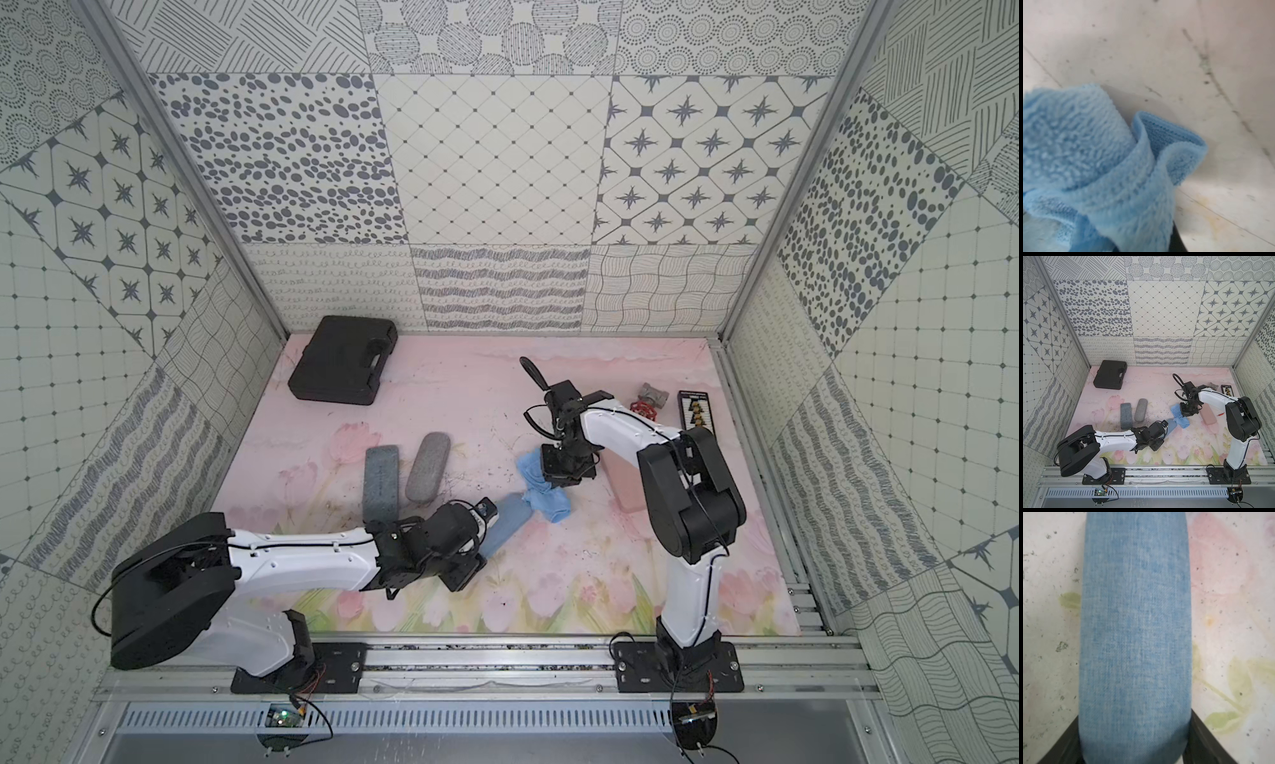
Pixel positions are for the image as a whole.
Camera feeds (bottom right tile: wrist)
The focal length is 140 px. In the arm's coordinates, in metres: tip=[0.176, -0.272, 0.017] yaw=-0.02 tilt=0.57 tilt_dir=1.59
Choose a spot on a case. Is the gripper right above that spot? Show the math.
Case: at (1134, 620)
Going straight down, the gripper lands at: (1135, 715)
Gap right in the picture ≈ 0.000 m
Gap up in the picture ≈ 0.054 m
Picture right, in the arm's axes = (cos(yaw), sin(yaw)) = (cos(-0.02), sin(-0.02)) = (1.000, -0.020)
Picture up, in the arm's axes = (-sin(yaw), cos(yaw)) = (0.020, 1.000)
Move = gap right × picture right + gap up × picture up = 0.000 × (1.000, -0.020) + 0.054 × (0.020, 1.000) = (0.001, 0.054) m
Goal = tip + move = (0.176, -0.272) + (0.001, 0.054) = (0.177, -0.218) m
Distance to move = √(0.001² + 0.054²) = 0.054 m
Lined up (within 0.02 m)? 0.054 ≥ 0.02, so no
